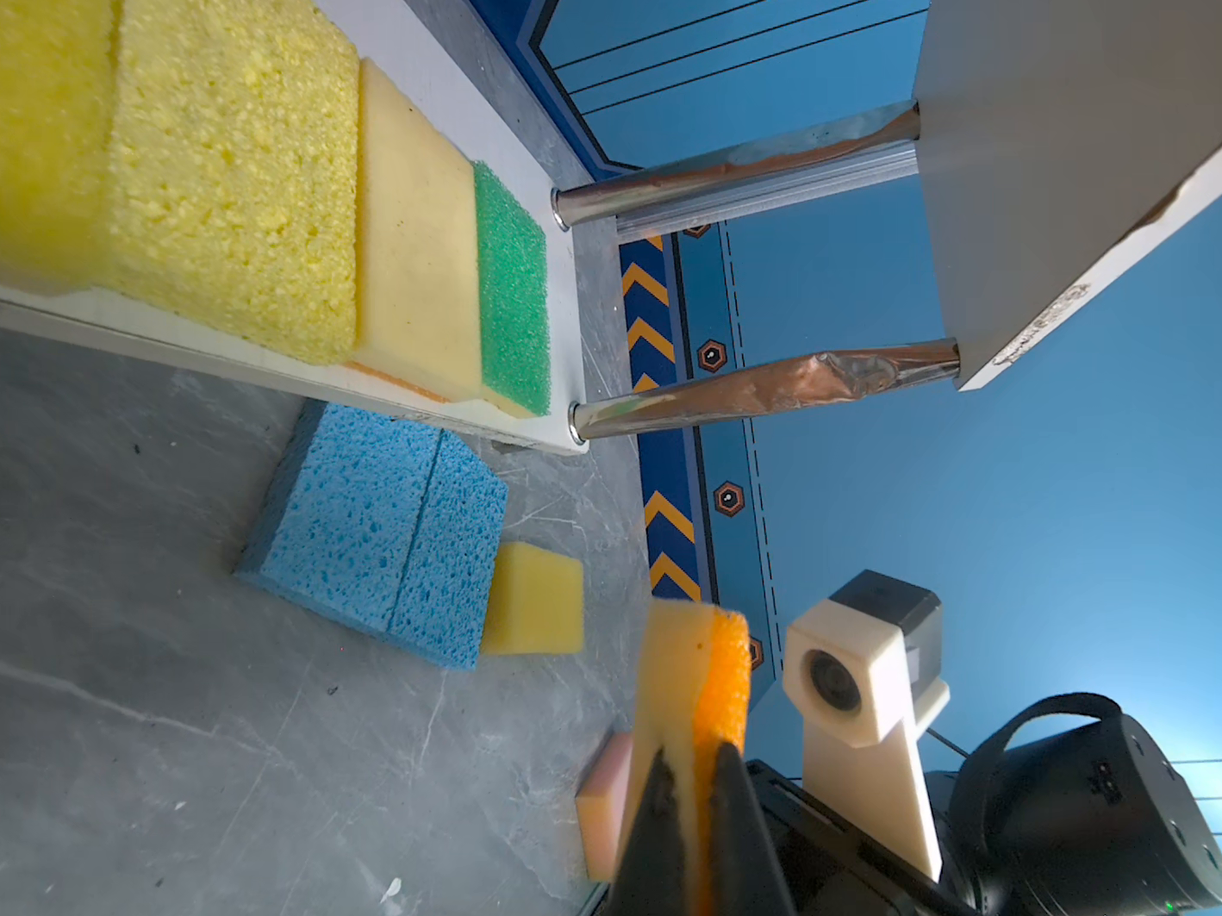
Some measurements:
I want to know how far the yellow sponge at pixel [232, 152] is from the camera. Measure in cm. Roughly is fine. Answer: 17 centimeters
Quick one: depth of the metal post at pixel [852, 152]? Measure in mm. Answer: 407 millimeters
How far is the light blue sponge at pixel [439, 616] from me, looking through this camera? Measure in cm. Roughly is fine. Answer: 33 centimeters
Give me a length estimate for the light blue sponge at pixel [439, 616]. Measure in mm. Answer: 121 millimeters
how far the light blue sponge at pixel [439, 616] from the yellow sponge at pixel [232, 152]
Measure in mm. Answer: 234 millimeters
